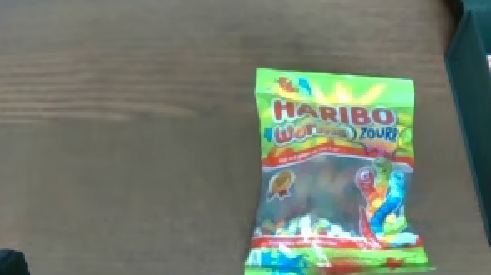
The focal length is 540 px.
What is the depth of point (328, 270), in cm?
41.1
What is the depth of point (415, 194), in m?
0.460
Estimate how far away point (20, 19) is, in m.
0.570
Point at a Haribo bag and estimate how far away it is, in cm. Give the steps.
Location: (333, 230)
Opposite edges: (262, 173), (410, 182)
Size in the image = sqrt((410 - 262)**2 + (182 - 173)**2) = 148 px
True size ~ 12.2 cm
Depth = focal length * true size / size in the image = 540 * 12.2 / 148 = 44.5 cm
